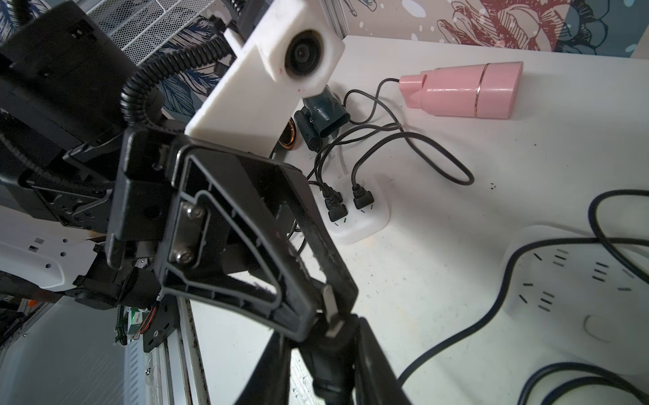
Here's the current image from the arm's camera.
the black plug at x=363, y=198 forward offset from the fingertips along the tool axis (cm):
22.5
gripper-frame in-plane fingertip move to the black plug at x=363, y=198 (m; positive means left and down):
[-0.055, 0.054]
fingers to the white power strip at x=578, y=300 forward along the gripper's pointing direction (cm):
8.6
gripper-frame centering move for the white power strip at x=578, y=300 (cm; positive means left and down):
[-23.1, 8.1]
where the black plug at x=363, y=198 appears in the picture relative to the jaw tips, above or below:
above
